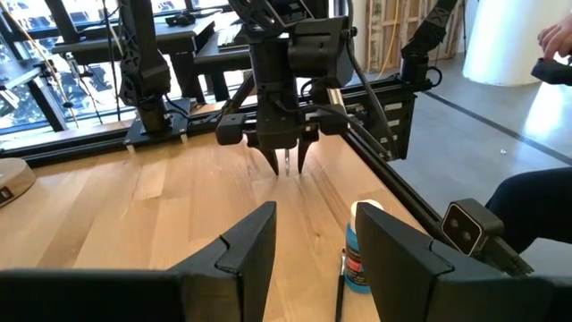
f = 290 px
depth reading for point column 89, row 177: 52.2 centimetres
measured distance point column 113, row 295 to point column 525, row 132: 265.5 centimetres
point column 216, row 84 camera depth: 113.6 centimetres
point column 210, row 280 depth (from camera): 4.3 centimetres
point column 71, row 21 distance to camera: 92.4 centimetres
